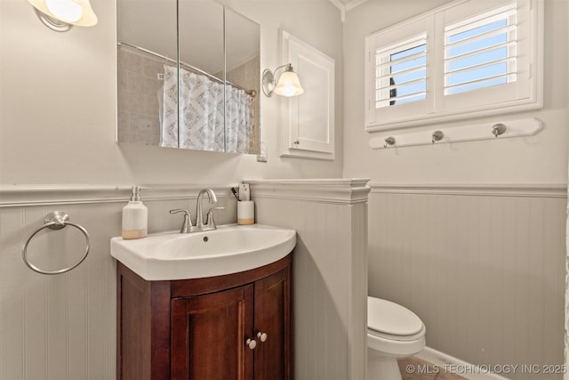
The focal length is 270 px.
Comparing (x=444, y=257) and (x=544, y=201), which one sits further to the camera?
(x=444, y=257)

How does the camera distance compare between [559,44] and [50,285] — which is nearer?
[50,285]

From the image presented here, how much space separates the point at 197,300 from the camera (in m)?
0.81

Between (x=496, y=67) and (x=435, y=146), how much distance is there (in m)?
0.50

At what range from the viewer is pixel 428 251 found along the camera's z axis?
1.70 m

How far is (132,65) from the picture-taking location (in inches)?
43.1

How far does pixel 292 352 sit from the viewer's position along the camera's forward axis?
1209mm

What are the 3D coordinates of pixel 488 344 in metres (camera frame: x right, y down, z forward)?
(1.15, 0.87, 1.51)

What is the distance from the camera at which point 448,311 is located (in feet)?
5.38

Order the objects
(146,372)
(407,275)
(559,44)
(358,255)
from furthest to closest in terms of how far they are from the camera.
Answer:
(407,275) > (559,44) > (358,255) > (146,372)

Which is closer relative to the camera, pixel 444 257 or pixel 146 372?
pixel 146 372

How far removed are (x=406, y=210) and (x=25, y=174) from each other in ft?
6.27

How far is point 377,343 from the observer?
1255mm

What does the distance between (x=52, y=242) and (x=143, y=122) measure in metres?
0.55

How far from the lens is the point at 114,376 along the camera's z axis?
107cm

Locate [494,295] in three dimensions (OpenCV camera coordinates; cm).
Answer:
(117, 59, 149)

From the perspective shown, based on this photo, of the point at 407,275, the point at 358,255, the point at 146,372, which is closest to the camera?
the point at 146,372

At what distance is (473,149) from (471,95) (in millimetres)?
305

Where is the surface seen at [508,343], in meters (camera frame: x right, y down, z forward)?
(1.21, 0.83, 1.45)

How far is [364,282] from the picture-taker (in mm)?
1078

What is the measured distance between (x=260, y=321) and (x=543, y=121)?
1.66 m

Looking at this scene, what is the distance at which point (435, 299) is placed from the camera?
169 cm

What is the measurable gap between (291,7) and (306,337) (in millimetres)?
1943
